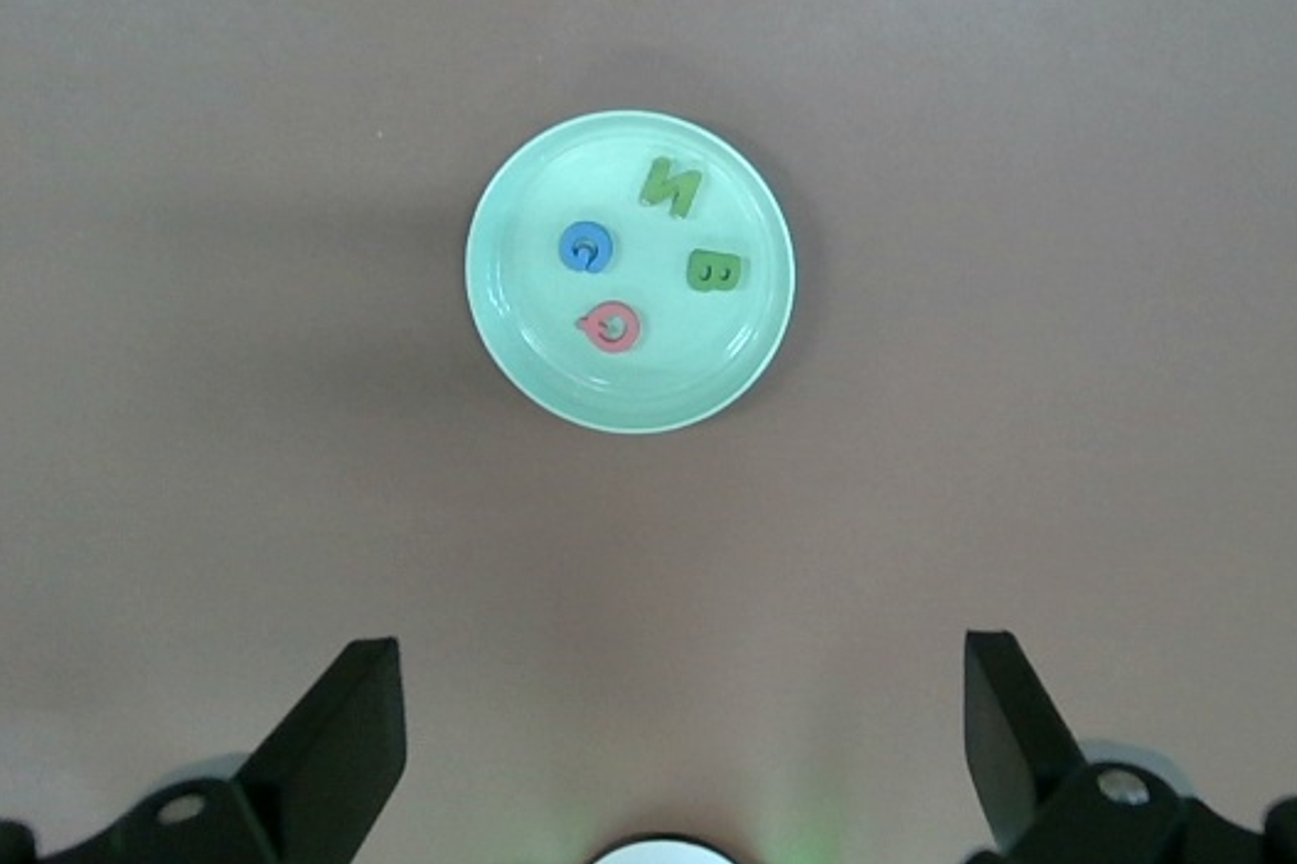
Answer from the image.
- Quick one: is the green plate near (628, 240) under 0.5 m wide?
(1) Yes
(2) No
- 1
